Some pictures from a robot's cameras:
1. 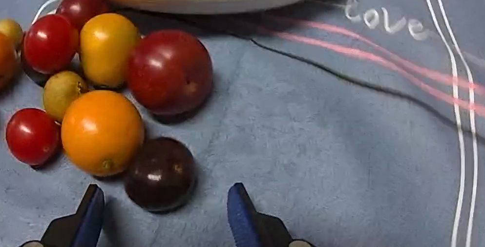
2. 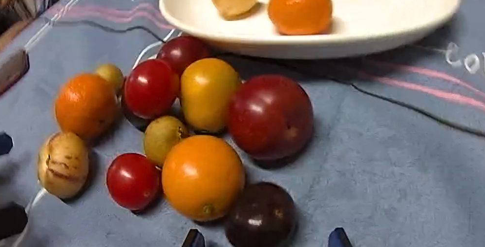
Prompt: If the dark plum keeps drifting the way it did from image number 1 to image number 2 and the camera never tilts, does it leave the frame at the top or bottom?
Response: bottom

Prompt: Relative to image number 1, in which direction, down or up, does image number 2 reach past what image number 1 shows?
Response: up

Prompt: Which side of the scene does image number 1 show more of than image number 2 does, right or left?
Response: right

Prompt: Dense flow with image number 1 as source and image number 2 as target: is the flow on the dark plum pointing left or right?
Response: right

